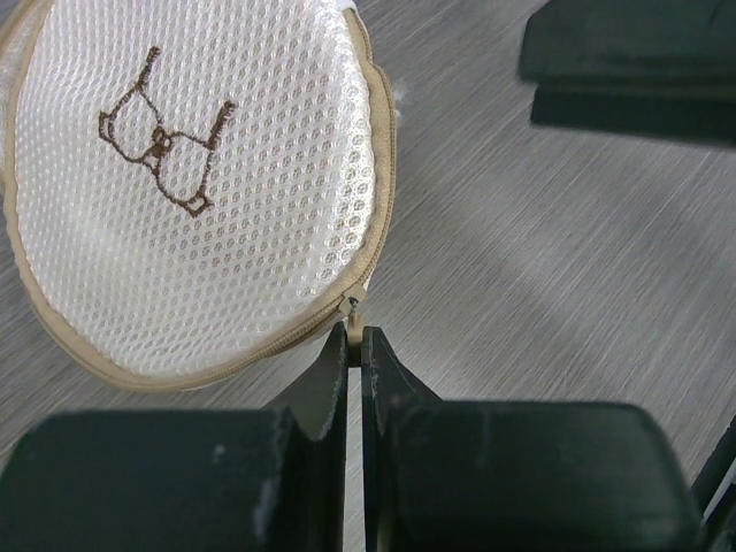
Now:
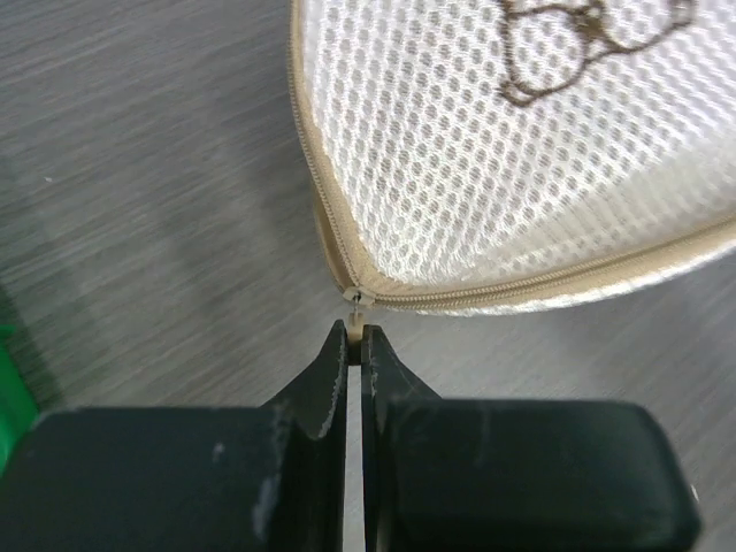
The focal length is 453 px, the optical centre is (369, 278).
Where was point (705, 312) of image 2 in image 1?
[558, 280]
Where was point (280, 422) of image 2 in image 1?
on the gripper
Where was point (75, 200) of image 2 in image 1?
out of view
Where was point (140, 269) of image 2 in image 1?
out of view
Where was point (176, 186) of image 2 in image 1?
out of view
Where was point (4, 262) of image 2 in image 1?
out of view
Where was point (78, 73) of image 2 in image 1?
out of view
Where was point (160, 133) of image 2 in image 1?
out of view
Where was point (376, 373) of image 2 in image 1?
on the gripper
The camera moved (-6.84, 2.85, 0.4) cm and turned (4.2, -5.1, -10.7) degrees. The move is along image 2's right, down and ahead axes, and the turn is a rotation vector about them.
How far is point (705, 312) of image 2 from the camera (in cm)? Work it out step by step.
Same point in image 1: (558, 280)
Lens distortion: small
Without the rotation = (558, 280) rotated by (-4.2, 5.1, 10.7) degrees = (601, 355)
Disparity in x = 601 - 705 = -104 px
Pixels from centre = 601 - 369 = 232 px
Depth = (focal length × move right - pixels from centre × move ahead) / disparity = (453 × (-6.84) - 232 × 0.4) / (-104) = (-3098.52 - 92.8) / (-104) = -3191.32 / (-104) = 30.7 cm
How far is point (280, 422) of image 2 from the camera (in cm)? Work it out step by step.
Same point in image 1: it moves with the camera, so can't triangulate
Depth ≈ 3.7 cm
